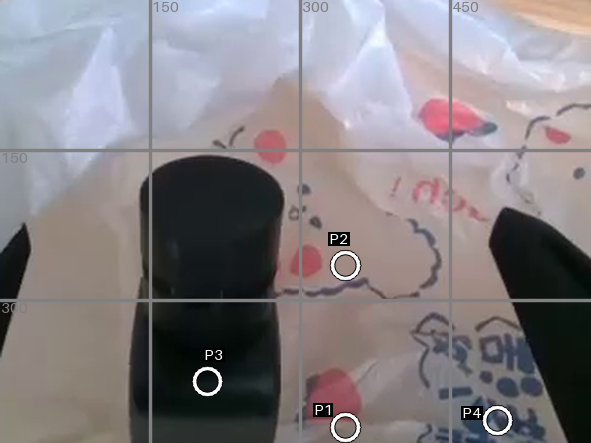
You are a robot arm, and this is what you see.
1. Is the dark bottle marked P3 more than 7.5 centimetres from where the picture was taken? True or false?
True.
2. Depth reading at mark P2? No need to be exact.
Approximately 28 centimetres.
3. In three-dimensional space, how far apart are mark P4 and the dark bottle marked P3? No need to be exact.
Approximately 14 centimetres.
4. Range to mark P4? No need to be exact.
Approximately 22 centimetres.
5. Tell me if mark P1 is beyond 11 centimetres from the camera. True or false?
True.
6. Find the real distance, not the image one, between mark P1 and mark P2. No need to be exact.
Approximately 8 centimetres.
